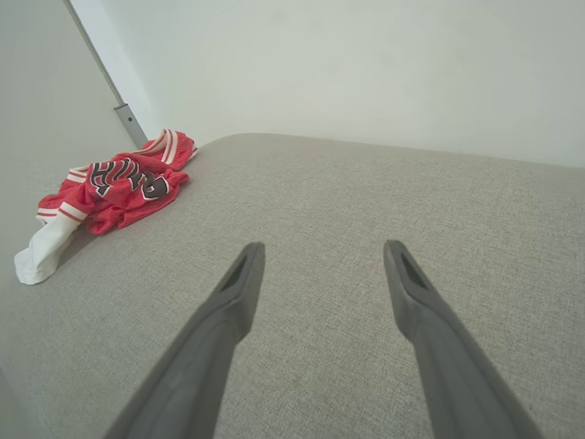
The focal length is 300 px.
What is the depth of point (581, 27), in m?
0.36
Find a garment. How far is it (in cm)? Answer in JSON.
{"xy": [113, 191], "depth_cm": 35.8}
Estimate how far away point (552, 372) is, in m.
0.16
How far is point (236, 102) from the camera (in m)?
0.77
